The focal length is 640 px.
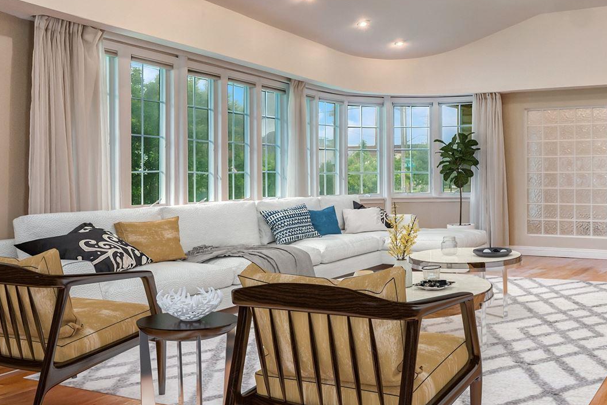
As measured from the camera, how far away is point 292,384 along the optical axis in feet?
7.28

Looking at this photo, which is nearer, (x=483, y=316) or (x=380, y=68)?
(x=483, y=316)

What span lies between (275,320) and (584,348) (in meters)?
2.64

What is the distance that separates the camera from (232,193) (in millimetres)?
6832

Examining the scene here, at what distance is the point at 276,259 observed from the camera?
17.5ft

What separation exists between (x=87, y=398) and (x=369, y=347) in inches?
73.7

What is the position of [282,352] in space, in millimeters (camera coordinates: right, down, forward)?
(-69, 515, 2234)

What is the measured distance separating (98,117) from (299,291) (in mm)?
3597

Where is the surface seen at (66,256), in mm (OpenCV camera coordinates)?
(-1473, 333, 4129)

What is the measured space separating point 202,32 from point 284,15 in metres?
1.04

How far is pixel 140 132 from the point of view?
18.9 feet

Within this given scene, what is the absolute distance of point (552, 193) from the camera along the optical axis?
8499 mm

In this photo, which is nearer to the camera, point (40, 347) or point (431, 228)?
point (40, 347)

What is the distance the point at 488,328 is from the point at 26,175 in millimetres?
3502

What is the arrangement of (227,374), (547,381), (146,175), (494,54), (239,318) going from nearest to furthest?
(239,318) → (227,374) → (547,381) → (146,175) → (494,54)

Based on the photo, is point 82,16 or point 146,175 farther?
point 146,175

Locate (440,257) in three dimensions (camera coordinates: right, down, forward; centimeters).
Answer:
(110, 44, 508)

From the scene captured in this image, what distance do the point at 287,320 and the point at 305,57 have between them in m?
5.70

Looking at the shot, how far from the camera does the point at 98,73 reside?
510 cm

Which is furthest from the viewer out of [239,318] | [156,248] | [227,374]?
[156,248]

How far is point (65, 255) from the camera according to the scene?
414 centimetres

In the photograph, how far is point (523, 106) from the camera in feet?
28.2

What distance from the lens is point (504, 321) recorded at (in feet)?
15.5
